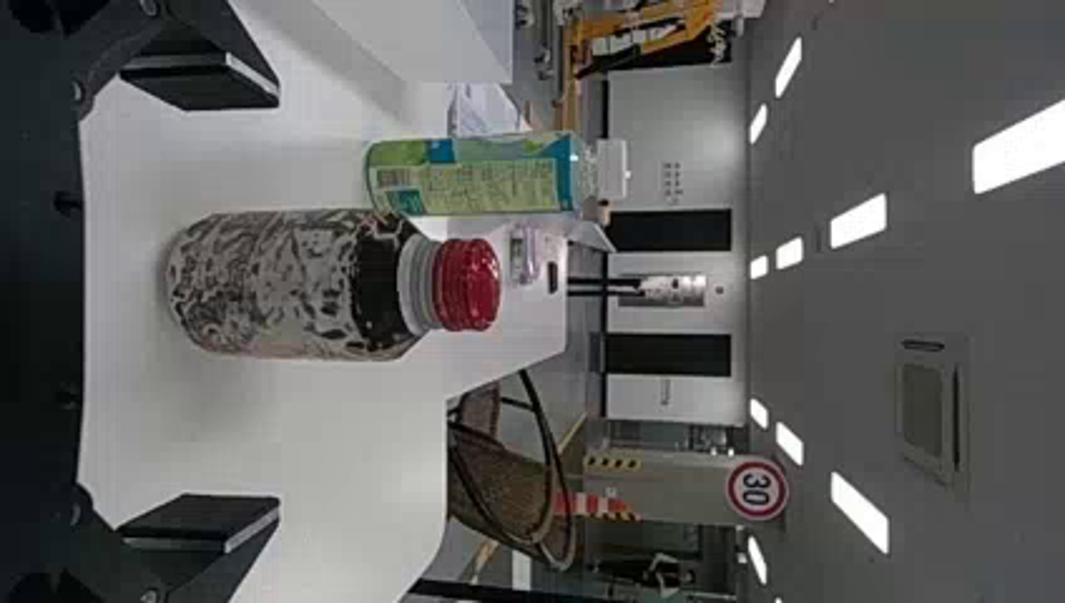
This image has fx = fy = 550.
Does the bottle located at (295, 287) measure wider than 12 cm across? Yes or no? no
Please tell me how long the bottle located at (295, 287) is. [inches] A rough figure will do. around 5 in
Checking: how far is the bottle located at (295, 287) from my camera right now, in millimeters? around 206 mm
